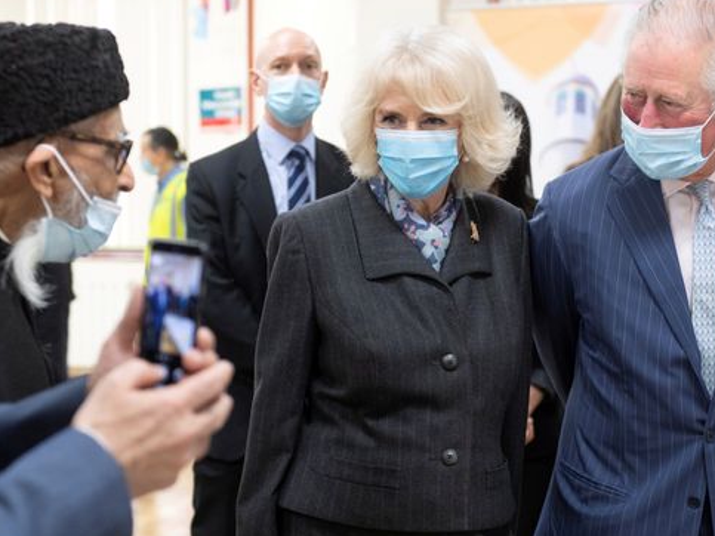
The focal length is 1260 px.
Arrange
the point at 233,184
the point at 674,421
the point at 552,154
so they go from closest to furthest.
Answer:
1. the point at 674,421
2. the point at 233,184
3. the point at 552,154

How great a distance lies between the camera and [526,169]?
3350 mm

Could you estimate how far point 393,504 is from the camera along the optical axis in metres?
2.13

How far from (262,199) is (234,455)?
0.74 m

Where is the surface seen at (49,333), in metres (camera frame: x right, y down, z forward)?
(-0.84, 0.18, 3.43)

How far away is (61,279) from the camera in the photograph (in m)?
3.64

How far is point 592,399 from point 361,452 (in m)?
0.41

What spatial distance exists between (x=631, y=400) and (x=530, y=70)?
539 centimetres

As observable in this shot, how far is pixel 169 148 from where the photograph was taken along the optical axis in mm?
9053

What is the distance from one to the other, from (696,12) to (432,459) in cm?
89

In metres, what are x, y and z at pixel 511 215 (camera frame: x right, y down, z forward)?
(0.29, -0.10, 2.34)

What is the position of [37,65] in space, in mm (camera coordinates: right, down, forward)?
(-437, -276, 1737)

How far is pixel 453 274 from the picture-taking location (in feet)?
7.29

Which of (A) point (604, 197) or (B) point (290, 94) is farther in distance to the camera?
(B) point (290, 94)

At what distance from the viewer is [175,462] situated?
114 centimetres

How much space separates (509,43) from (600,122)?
4140mm

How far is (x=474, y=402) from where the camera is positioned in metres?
2.17

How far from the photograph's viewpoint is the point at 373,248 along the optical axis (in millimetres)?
2221

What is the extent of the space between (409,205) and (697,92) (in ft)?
1.80

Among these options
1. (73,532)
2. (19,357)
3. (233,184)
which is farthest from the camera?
(233,184)

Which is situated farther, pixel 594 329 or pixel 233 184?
pixel 233 184

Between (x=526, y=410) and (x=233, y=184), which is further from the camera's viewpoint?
(x=233, y=184)

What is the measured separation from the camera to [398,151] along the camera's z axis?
88.8 inches
